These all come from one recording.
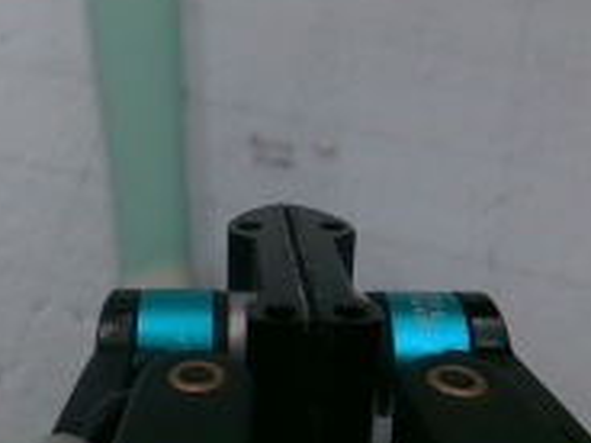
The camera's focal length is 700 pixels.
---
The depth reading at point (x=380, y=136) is 12.7 cm.
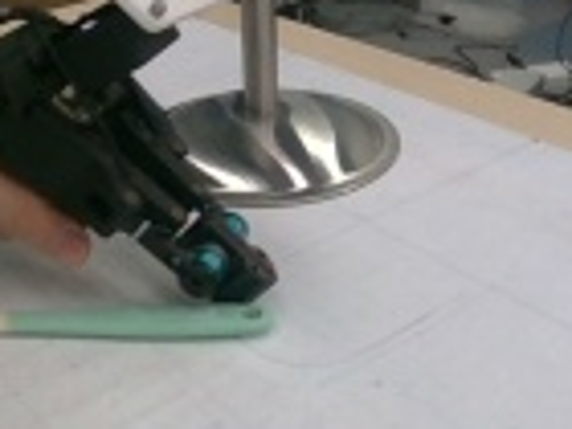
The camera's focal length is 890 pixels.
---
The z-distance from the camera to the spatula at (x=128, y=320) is 34.9 cm.
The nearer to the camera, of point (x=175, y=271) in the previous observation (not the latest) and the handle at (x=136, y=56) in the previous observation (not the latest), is point (x=175, y=271) in the previous observation (not the latest).
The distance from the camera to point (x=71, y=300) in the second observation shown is 36.7 cm.
